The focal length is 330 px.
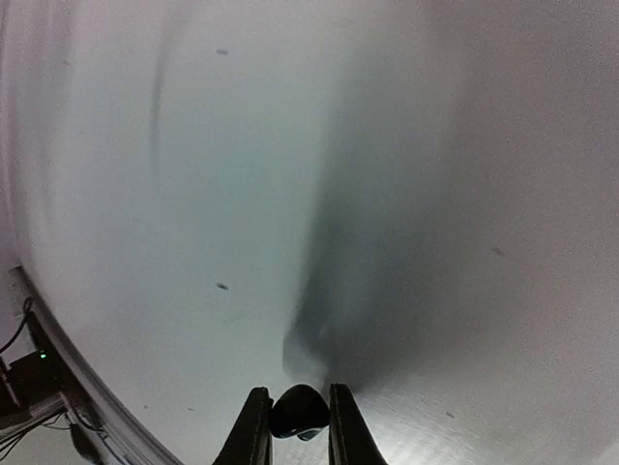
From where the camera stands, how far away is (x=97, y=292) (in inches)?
7.44

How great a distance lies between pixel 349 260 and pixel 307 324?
0.026 metres

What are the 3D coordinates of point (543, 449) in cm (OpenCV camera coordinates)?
(6.9, 6.2, 6.4)

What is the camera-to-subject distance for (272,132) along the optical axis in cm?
8.5

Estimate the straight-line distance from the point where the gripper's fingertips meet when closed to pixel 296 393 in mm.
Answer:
3

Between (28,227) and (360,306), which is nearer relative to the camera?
(360,306)

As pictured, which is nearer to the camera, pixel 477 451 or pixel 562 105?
pixel 562 105

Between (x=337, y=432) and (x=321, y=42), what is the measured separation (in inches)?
3.75

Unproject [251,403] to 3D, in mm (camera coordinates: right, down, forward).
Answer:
(-14, 46, 81)

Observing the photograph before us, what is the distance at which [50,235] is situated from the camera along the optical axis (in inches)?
9.06

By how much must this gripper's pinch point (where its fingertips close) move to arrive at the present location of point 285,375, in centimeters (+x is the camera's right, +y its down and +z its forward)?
(-0.5, -0.3, 1.5)

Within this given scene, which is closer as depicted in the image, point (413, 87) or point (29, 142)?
point (413, 87)

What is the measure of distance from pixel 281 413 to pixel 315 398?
11 millimetres

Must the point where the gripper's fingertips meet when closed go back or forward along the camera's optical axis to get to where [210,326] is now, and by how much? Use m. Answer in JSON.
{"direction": "forward", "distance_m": 0.030}

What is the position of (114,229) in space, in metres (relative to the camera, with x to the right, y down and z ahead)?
(-0.094, -0.002, 0.149)

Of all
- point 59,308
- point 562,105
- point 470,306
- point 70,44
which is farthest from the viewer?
point 59,308

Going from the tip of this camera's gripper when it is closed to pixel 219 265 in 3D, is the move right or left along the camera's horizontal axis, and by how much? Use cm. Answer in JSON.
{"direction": "left", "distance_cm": 2.8}

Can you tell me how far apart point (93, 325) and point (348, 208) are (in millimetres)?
237

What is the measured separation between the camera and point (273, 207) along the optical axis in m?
0.091

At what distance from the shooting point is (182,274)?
124mm

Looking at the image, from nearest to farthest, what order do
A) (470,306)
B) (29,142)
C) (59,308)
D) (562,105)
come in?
(562,105) → (470,306) → (29,142) → (59,308)

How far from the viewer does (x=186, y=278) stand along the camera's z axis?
12.4 centimetres

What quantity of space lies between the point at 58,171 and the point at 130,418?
0.739ft

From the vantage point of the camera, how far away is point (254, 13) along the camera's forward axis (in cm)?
7.8

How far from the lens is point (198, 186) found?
0.106 m

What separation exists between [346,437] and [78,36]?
21.9 centimetres

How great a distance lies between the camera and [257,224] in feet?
0.315
